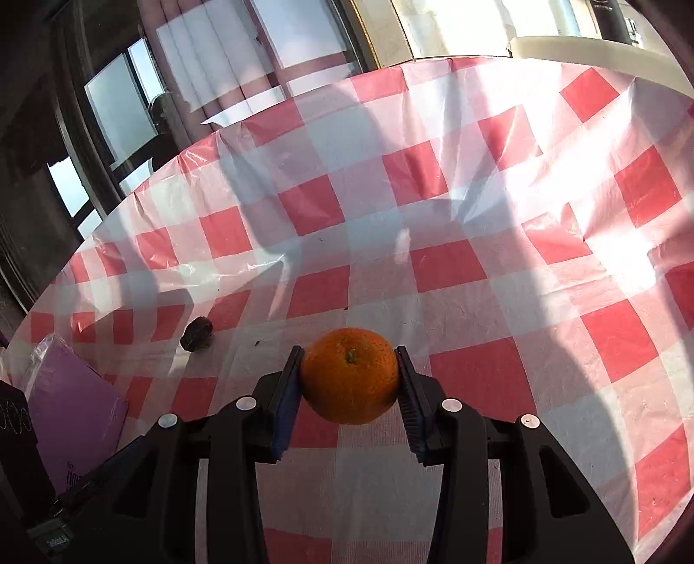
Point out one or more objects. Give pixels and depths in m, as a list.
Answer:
- round orange (349,375): 0.092 m

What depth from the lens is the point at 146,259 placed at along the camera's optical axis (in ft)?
0.94

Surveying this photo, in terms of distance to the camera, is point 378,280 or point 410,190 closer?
point 378,280

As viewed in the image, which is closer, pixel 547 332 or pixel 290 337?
pixel 547 332

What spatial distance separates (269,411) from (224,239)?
0.26 metres

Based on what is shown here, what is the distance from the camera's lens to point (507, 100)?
0.568ft

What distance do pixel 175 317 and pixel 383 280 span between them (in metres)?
0.27

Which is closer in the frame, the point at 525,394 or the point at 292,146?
the point at 525,394

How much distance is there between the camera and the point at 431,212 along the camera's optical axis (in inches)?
9.78

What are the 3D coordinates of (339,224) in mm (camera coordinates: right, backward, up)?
(-10, -279, 68)

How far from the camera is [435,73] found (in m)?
0.18

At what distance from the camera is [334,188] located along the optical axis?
0.26 m

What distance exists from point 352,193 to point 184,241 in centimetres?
21.0

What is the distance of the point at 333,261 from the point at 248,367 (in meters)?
0.13

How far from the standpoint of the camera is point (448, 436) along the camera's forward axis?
0.07 m

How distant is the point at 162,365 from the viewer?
239 millimetres

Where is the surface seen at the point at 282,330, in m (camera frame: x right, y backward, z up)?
(-0.056, -0.218, -0.035)

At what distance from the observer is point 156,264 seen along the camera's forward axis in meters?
0.29
